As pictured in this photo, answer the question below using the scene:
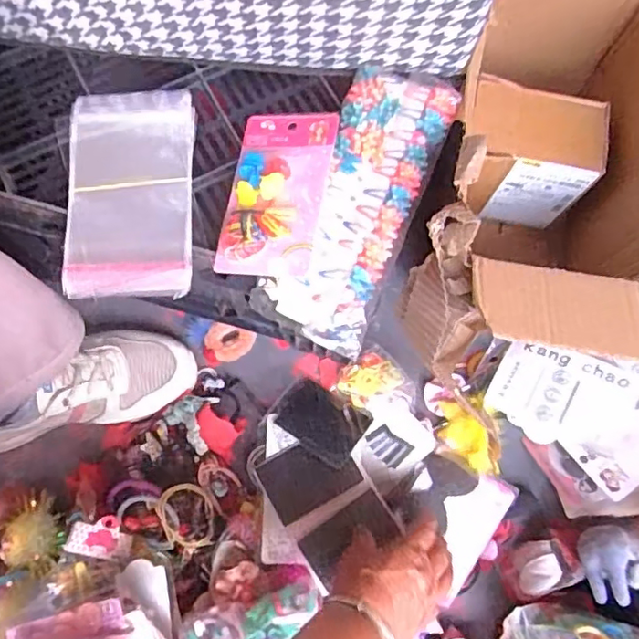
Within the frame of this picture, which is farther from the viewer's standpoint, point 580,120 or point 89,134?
point 580,120

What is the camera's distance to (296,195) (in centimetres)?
44.3

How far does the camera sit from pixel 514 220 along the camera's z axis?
0.647m

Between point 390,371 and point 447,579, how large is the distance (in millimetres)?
201

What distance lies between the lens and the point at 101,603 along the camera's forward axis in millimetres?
482

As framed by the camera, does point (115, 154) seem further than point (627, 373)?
No

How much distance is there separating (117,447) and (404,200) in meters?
0.379

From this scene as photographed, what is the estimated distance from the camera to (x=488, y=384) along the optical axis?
1.977ft

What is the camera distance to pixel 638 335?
0.418 m

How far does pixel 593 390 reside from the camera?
1.846 feet

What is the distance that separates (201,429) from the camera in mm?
579

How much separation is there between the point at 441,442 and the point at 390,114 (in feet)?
1.061

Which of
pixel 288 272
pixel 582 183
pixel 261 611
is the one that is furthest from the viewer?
pixel 582 183

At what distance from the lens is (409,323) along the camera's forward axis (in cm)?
49.1

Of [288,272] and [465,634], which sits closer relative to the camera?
[288,272]

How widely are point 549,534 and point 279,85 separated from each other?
1.587 ft

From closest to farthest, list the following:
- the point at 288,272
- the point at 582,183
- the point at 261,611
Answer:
1. the point at 288,272
2. the point at 261,611
3. the point at 582,183

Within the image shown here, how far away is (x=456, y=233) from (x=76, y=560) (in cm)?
41.8

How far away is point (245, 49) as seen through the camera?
0.466m

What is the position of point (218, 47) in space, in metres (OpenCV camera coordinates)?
(-0.079, -0.214, 0.465)

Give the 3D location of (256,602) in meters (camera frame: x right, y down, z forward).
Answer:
(-0.055, 0.248, 0.516)

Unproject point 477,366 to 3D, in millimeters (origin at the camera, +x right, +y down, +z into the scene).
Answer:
(164, 49, 613)

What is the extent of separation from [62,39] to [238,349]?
12.48 inches
